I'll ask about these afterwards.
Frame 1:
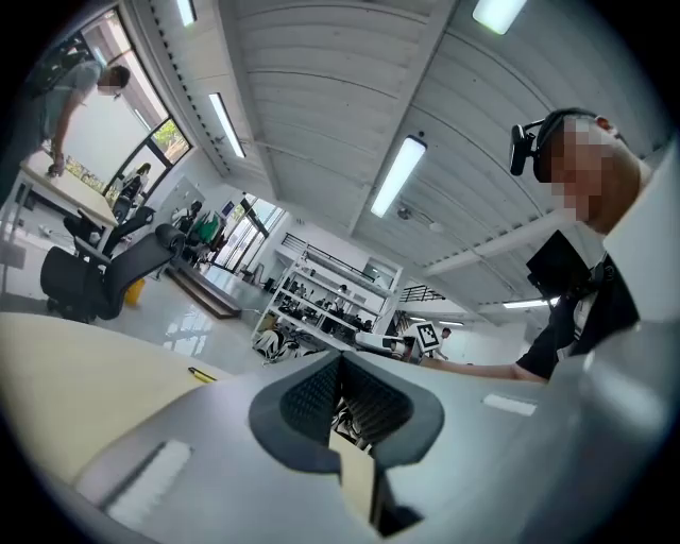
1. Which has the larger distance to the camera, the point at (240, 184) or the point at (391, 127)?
The point at (240, 184)
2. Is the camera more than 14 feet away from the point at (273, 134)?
No
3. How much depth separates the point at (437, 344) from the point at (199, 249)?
10.5 feet
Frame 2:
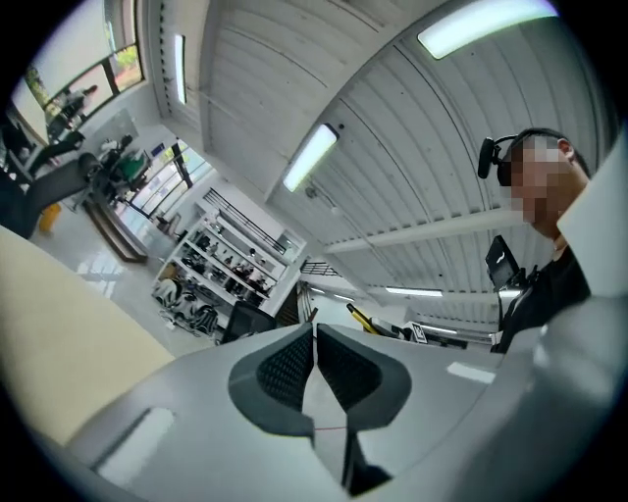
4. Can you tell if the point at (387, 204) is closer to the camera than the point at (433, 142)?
No
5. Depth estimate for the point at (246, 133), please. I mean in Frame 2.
6.3 feet
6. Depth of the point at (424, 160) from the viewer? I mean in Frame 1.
4.6 feet
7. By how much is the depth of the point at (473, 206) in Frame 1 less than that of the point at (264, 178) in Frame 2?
3.9 feet
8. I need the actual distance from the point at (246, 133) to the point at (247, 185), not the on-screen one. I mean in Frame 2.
4.3 feet
